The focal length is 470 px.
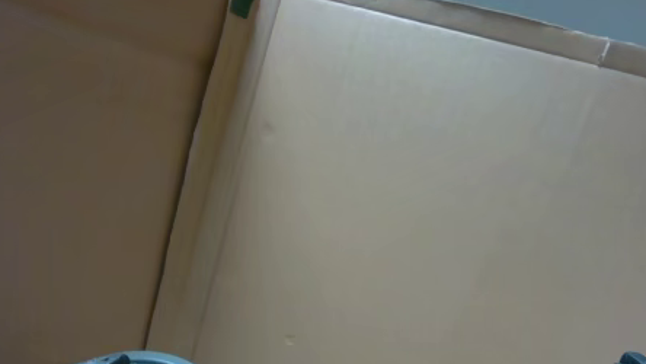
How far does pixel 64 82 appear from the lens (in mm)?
588

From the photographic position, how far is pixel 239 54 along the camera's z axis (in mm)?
779

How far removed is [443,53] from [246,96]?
32.5 centimetres

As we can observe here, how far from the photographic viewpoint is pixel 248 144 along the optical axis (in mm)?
806

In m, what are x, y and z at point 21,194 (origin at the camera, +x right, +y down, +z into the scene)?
(-0.339, 0.015, 0.573)

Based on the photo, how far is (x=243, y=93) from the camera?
79.4 cm

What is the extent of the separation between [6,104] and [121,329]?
356 mm

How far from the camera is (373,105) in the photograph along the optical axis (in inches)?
27.41

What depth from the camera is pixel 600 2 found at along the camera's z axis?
212.7 centimetres

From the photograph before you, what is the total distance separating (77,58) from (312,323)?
479mm

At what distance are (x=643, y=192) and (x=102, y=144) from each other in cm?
67.5

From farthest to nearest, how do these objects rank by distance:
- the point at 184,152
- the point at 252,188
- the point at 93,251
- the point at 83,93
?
the point at 252,188
the point at 184,152
the point at 93,251
the point at 83,93

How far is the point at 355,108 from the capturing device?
0.71 meters

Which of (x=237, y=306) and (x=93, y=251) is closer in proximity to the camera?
(x=93, y=251)

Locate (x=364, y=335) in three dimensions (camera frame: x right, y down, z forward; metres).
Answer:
(0.063, 0.233, 0.700)

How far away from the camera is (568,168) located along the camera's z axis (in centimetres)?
56.3

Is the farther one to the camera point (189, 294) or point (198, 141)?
point (189, 294)

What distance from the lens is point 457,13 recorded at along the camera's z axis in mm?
639

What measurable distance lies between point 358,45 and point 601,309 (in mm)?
491

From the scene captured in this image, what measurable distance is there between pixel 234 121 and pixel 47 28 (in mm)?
293

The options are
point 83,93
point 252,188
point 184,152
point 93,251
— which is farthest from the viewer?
point 252,188

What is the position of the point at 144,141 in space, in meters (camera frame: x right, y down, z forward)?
(-0.244, -0.054, 0.691)

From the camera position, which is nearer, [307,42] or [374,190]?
[374,190]
